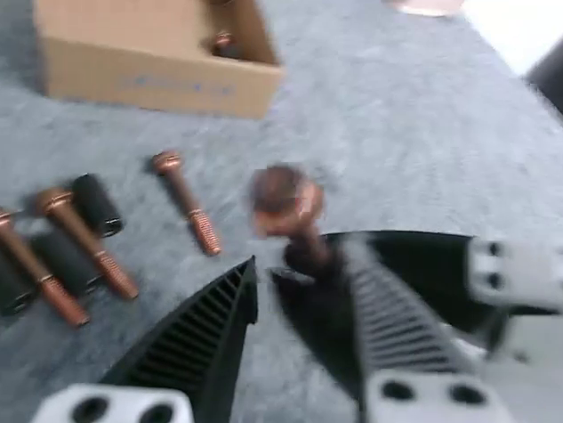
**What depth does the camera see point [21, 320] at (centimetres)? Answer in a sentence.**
The camera sees point [21, 320] at a depth of 18.8 cm.

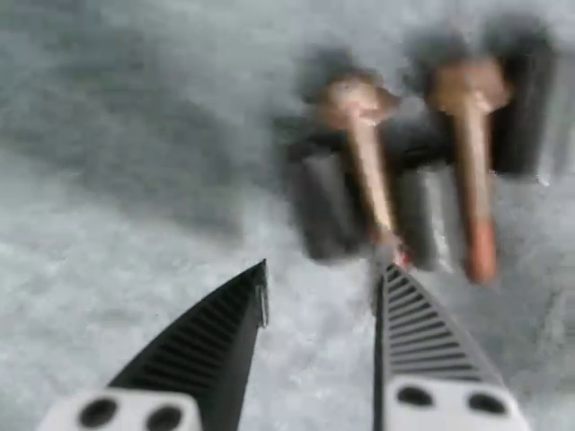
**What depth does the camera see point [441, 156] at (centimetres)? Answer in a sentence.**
The camera sees point [441, 156] at a depth of 10.8 cm.

